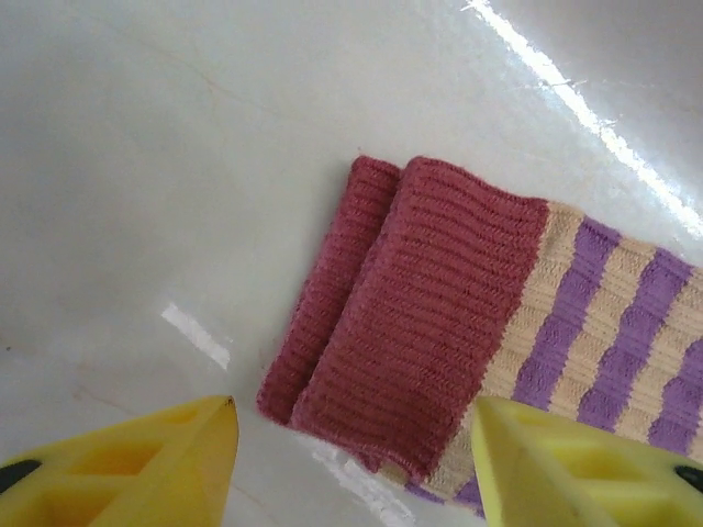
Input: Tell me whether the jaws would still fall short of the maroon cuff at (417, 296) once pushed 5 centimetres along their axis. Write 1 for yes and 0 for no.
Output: 0
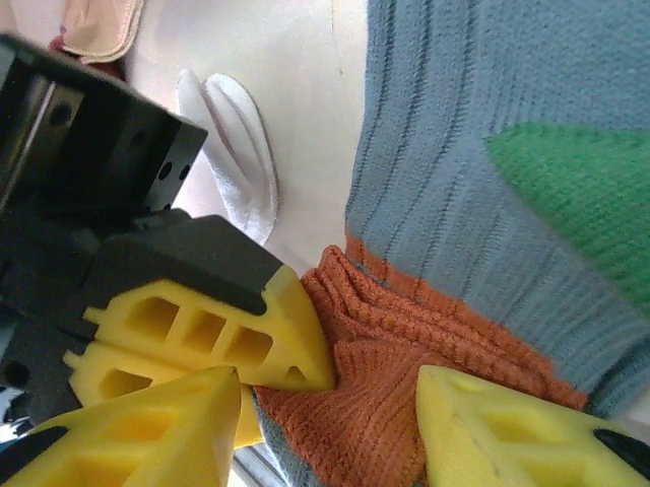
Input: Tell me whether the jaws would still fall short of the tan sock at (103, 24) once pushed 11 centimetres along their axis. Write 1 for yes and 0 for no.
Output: 1
